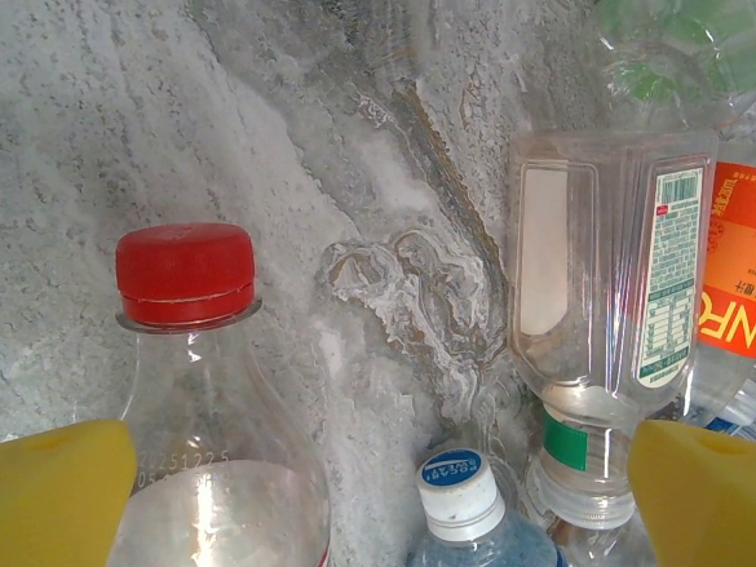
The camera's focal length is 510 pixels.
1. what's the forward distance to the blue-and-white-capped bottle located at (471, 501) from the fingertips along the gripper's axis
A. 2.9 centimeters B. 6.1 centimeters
B
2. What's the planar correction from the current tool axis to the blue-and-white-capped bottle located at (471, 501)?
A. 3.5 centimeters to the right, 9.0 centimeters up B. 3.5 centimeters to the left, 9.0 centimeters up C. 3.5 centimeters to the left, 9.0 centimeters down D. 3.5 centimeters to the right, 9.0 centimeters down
D
